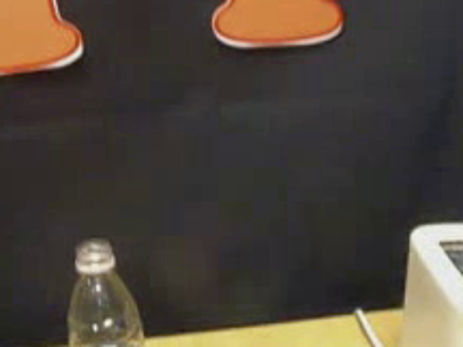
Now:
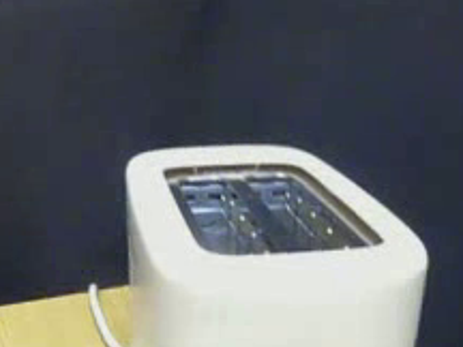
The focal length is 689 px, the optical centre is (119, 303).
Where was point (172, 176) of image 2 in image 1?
[444, 246]
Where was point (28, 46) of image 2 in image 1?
[320, 131]
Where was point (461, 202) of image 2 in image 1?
out of view
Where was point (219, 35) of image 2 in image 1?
[453, 124]
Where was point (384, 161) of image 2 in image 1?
out of view
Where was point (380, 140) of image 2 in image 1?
out of view
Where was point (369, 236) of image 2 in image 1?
out of view
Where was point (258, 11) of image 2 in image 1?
out of view
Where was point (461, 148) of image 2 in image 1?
out of view
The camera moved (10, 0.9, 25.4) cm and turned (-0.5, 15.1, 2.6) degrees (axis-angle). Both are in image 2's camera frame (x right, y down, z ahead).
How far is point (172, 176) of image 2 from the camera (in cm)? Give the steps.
Same point in image 1: (444, 246)
Lens distortion: too large to triangulate
Depth by eye ~ 41.0 cm
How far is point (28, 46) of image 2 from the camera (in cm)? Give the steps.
Same point in image 1: (320, 131)
Lens distortion: too large to triangulate
Depth by eye ~ 57.5 cm
